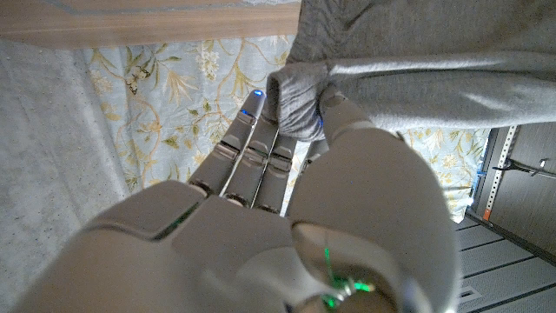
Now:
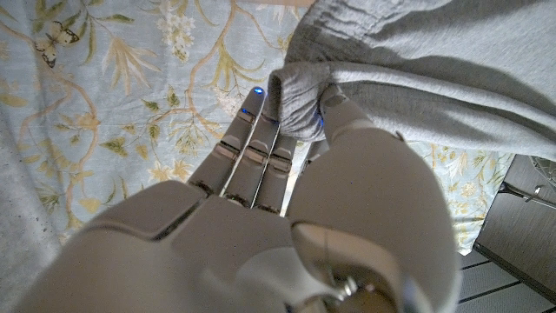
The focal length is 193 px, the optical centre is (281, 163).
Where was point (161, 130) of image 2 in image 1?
[200, 129]
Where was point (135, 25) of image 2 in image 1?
[182, 61]
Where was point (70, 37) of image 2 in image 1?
[145, 74]
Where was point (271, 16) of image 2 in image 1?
[269, 44]
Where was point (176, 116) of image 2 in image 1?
[209, 118]
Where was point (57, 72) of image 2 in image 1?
[138, 96]
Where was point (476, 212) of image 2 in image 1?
[461, 181]
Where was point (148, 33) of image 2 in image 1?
[190, 65]
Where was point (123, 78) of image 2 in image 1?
[175, 96]
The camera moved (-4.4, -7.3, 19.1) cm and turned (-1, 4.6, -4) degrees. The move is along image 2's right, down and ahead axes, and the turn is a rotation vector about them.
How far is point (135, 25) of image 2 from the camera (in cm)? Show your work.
Match in image 1: (182, 61)
Lens distortion: small, but non-square pixels can throw off triangulation
Estimated depth: about 39.2 cm
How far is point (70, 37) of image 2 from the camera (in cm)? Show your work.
Match in image 1: (145, 74)
Lens distortion: small, but non-square pixels can throw off triangulation
Estimated depth: about 37.9 cm
